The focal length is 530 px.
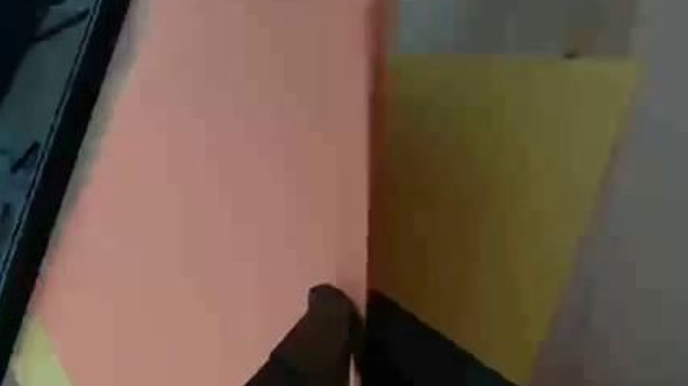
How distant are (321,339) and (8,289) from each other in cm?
36.1

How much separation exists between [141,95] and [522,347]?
291mm

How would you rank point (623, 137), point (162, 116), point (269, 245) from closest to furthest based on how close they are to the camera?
1. point (623, 137)
2. point (269, 245)
3. point (162, 116)

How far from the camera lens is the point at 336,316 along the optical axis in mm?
89

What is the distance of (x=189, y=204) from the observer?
0.274 m

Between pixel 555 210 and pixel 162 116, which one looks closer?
pixel 555 210

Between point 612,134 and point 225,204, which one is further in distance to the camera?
point 225,204

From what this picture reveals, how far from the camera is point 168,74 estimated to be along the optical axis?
0.333m

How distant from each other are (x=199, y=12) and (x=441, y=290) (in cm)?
25.3

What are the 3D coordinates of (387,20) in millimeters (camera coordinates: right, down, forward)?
(18, -75, 236)

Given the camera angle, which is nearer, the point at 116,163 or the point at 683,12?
the point at 683,12

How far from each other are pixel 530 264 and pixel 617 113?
5.1 cm

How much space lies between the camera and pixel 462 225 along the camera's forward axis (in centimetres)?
17.9

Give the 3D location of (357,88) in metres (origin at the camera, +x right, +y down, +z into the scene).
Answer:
(0.005, -0.044, 0.230)

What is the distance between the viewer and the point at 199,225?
263mm

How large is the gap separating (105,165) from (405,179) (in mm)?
238

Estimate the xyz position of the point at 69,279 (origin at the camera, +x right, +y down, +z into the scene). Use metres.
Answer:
(-0.180, 0.056, 0.328)

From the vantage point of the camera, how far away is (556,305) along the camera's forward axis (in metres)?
0.152

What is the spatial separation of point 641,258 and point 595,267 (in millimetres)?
11

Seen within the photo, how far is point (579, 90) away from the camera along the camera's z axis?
173 millimetres

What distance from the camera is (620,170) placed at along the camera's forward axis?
15.6cm

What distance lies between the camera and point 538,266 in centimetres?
15.9

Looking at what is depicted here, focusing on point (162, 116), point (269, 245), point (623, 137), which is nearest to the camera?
point (623, 137)
